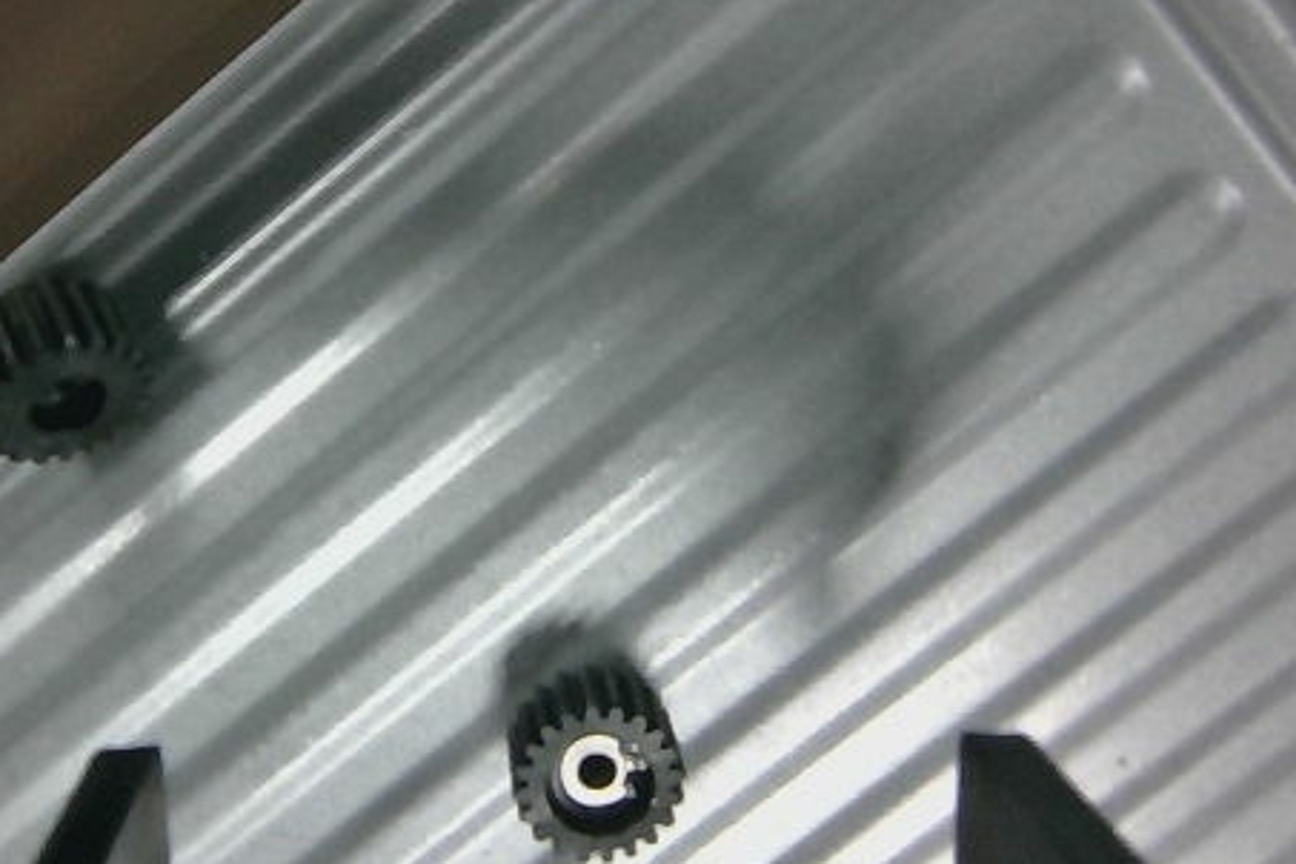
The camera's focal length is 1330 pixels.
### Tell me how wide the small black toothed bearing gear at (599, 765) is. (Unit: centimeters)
2.1 centimeters

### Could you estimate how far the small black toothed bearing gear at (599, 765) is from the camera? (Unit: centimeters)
17.0 centimeters

